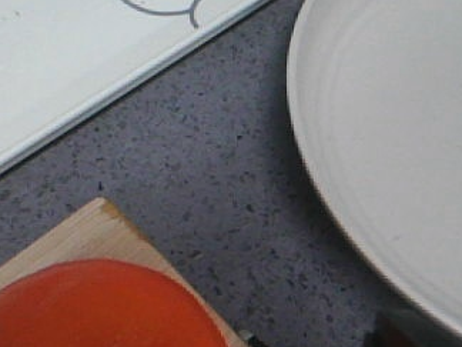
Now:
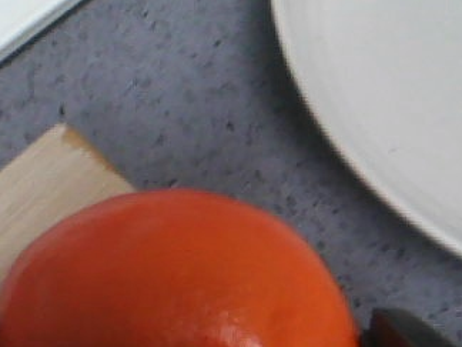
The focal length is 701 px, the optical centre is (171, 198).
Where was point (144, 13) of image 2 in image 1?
[176, 108]
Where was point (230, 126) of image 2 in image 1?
[249, 208]
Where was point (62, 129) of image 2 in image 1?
[100, 201]
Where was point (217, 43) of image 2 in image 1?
[240, 137]
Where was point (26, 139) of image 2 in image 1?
[68, 208]
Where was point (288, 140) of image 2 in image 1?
[300, 224]
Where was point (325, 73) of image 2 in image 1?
[335, 166]
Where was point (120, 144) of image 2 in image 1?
[150, 218]
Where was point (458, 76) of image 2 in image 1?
[453, 177]
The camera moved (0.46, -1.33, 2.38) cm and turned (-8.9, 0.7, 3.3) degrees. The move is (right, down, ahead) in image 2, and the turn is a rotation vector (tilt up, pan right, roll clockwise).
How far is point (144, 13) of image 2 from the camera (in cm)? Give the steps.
In image 1: (176, 108)
Lens distortion: small
With the camera's turn undone = (176, 108) rotated by (8.9, -0.7, -3.3) degrees = (159, -6)
Parallax in y = -6 - 13 = -19 px
Pixels from centre = -6 - 198 = -204 px
Depth = (focal length · move down - pixels from centre · move ahead) / parallax = (701 · (-1.33) - (-204) · 2.38) / (-19) = (-932.33 - (-485.52)) / (-19) = -446.81 / (-19) = 23.5 cm
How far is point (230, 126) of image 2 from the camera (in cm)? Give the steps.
In image 1: (249, 208)
Lens distortion: small
With the camera's turn undone = (249, 208) rotated by (8.9, -0.7, -3.3) degrees = (238, 94)
Parallax in y = 94 - 126 = -32 px
Pixels from centre = 94 - 198 = -104 px
Depth = (focal length · move down - pixels from centre · move ahead) / parallax = (701 · (-1.33) - (-104) · 2.38) / (-32) = (-932.33 - (-247.52)) / (-32) = -684.81 / (-32) = 21.4 cm
